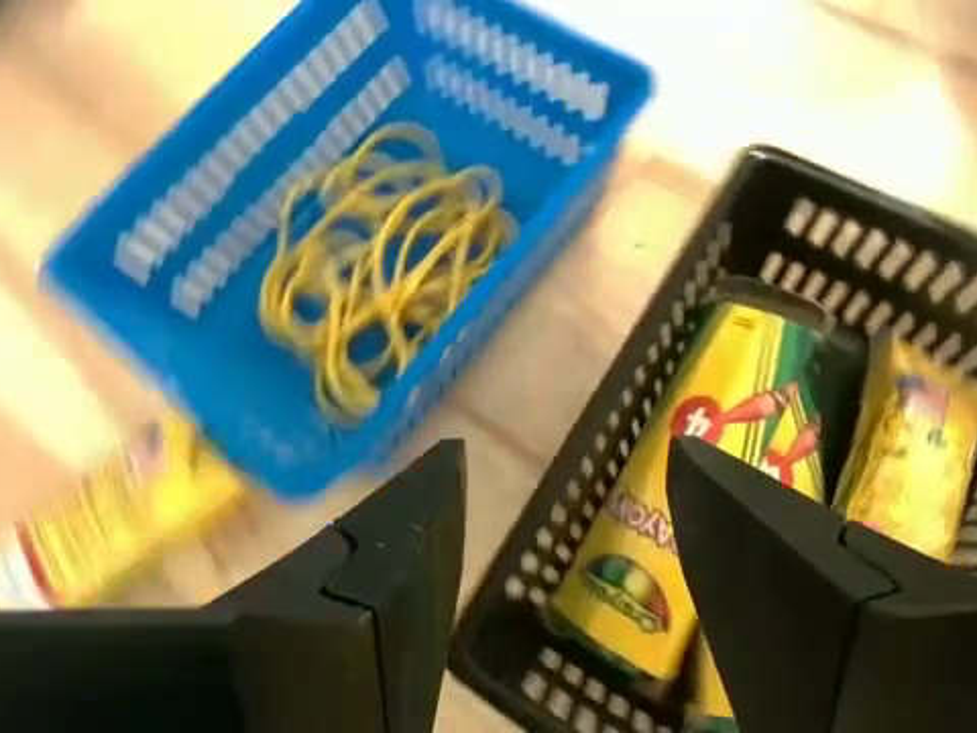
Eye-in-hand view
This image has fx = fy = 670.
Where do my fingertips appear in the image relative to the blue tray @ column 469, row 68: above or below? In the image, the fingertips are below the blue tray @ column 469, row 68.
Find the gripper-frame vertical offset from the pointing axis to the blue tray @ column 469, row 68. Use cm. The TCP, moving up or down in the gripper's frame to center on the blue tray @ column 469, row 68, needs to go 7.1 cm up.
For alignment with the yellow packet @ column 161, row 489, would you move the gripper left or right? To reach the yellow packet @ column 161, row 489, the hand has to go left.
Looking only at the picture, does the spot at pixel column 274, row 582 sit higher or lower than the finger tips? The spot at pixel column 274, row 582 is lower in the picture.
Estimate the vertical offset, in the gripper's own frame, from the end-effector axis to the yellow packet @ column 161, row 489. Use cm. The gripper's vertical error to the yellow packet @ column 161, row 489, expressed in its own frame, is 5.1 cm down.
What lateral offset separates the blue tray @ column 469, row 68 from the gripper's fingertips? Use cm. In the left-right direction, the blue tray @ column 469, row 68 is displaced from the claw by 2.8 cm to the left.
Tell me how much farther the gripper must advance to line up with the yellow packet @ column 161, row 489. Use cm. Along the gripper's pointing direction, the yellow packet @ column 161, row 489 lies ahead of the fingertips by 7.8 cm.
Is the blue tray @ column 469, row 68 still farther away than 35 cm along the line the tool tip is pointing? Nope.
